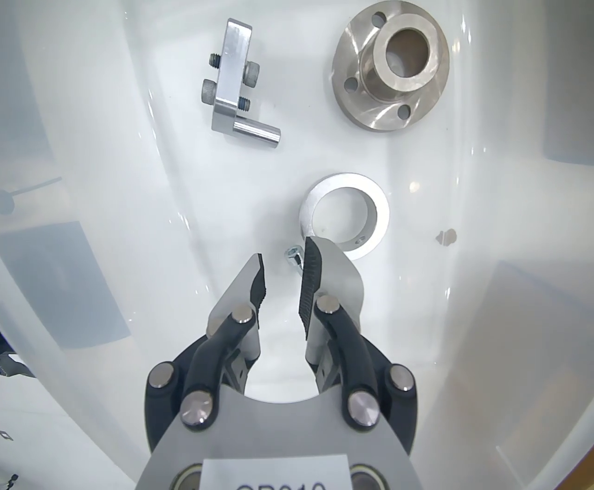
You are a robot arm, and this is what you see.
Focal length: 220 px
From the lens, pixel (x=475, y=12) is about 0.101 m away.
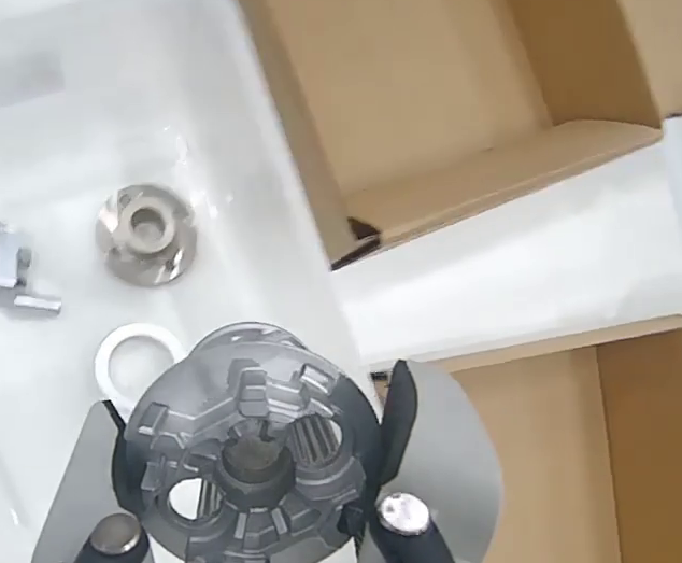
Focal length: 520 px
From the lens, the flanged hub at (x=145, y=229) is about 0.288 m away.
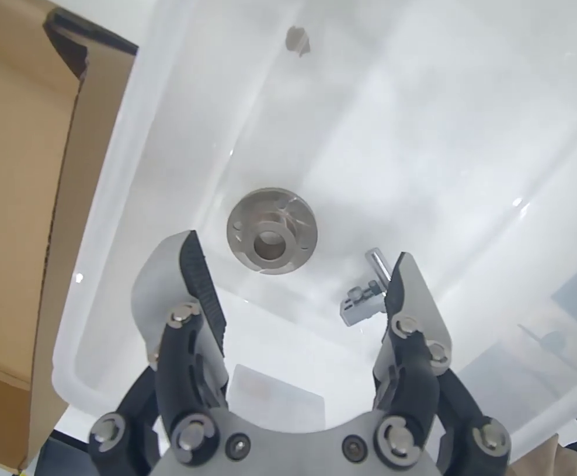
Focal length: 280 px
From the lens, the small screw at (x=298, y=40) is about 0.140 m away.
